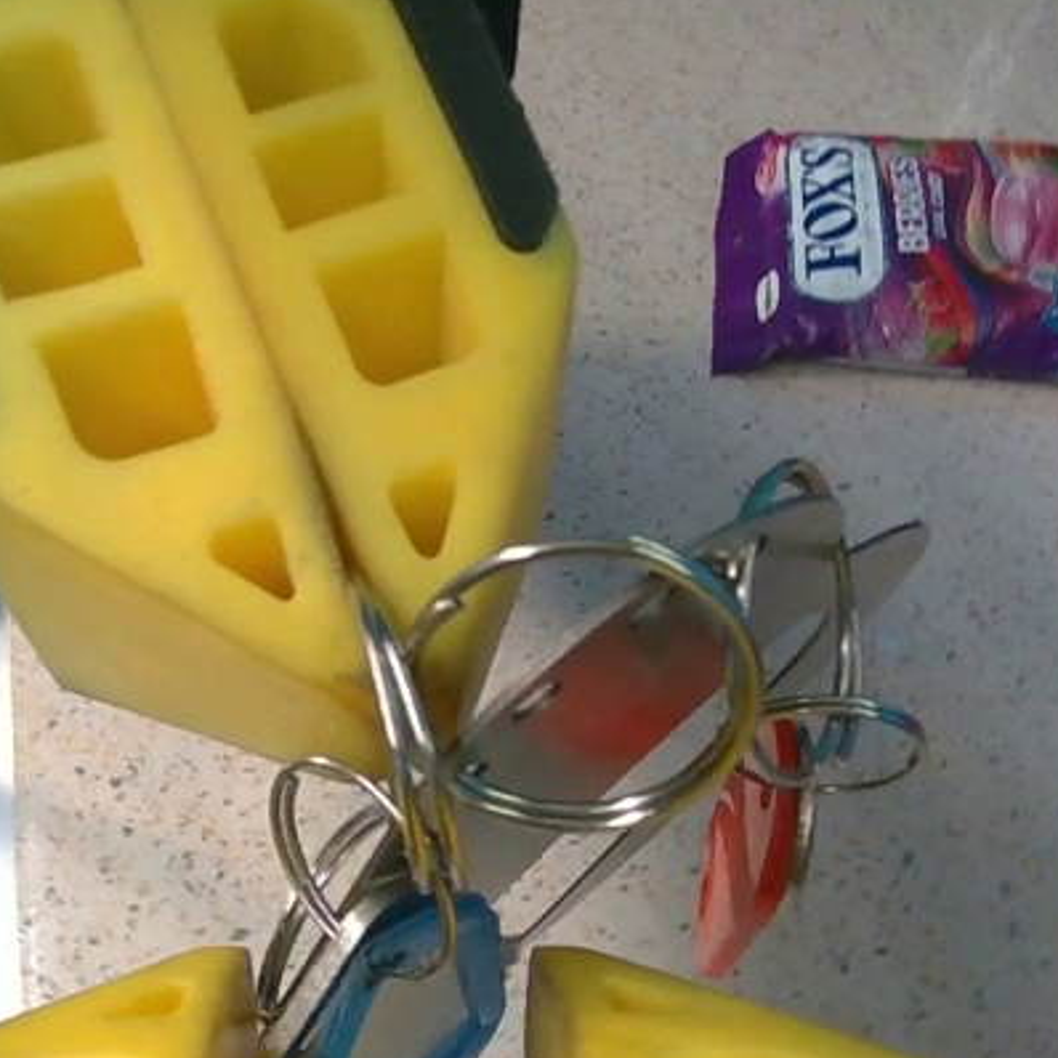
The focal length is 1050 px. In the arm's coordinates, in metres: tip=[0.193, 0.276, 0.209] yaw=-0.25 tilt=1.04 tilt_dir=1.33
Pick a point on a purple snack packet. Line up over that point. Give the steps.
Purple snack packet: at (990, 259)
Where the gripper would land: (391, 1000)
Offset right in the image ≈ 0.223 m
Offset up in the image ≈ 0.298 m
Image right, in the arm's axes = (cos(yaw), sin(yaw)) = (cos(-0.25), sin(-0.25)) = (0.969, -0.247)
Image up, in the arm's axes = (-sin(yaw), cos(yaw)) = (0.247, 0.969)
Move = offset right · image right + offset up · image up = 0.223 · (0.969, -0.247) + 0.298 · (0.247, 0.969) = (0.290, 0.234) m
Goal = tip + move = (0.193, 0.276) + (0.290, 0.234) = (0.483, 0.510) m
Distance to move = √(0.290² + 0.234²) = 0.373 m
Lined up already (within 0.02 m)? 0.373 ≥ 0.02, so no
